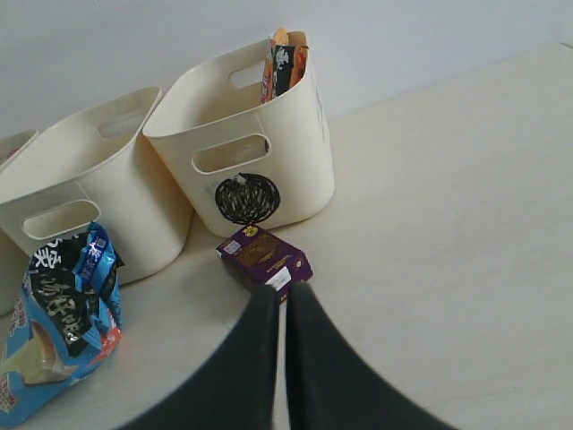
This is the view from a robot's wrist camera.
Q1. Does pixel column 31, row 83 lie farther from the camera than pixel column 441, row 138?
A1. Yes.

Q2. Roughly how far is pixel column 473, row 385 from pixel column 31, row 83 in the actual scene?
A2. About 64.4cm.

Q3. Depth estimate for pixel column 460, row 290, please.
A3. About 34.2cm.

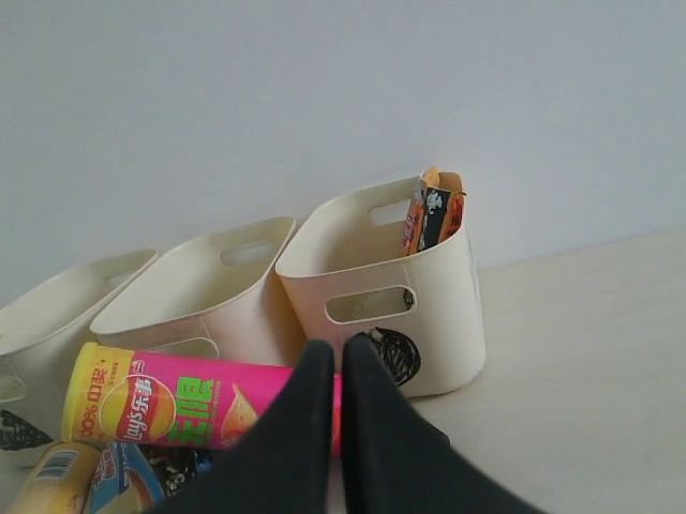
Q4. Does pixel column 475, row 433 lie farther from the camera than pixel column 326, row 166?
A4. No.

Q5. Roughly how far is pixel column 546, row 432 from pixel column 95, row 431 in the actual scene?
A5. About 33.2cm.

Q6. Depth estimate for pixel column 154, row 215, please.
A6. About 71.2cm.

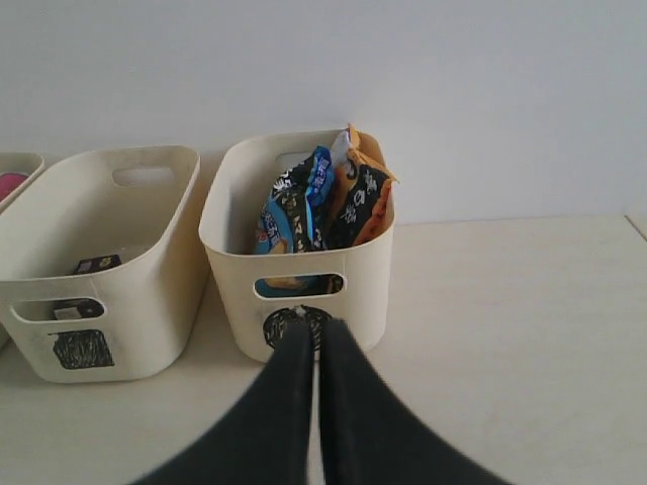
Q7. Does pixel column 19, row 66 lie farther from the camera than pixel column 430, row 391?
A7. Yes.

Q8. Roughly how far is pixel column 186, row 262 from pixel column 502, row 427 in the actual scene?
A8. About 32.6cm.

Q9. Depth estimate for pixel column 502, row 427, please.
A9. About 41.9cm.

